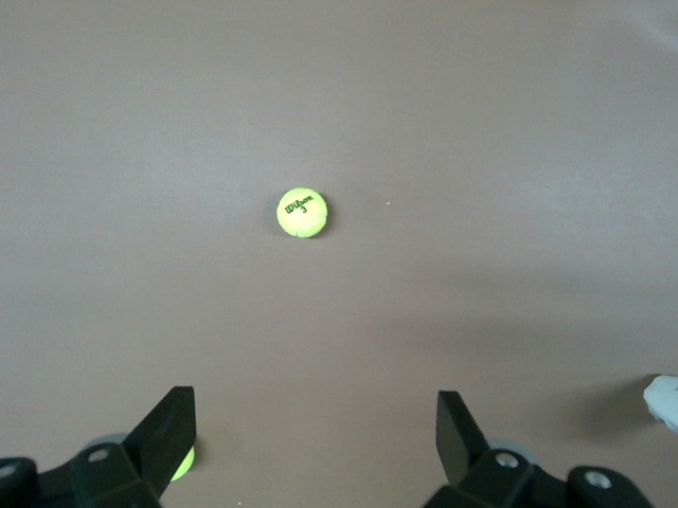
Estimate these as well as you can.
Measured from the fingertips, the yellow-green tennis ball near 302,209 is 406 millimetres away.
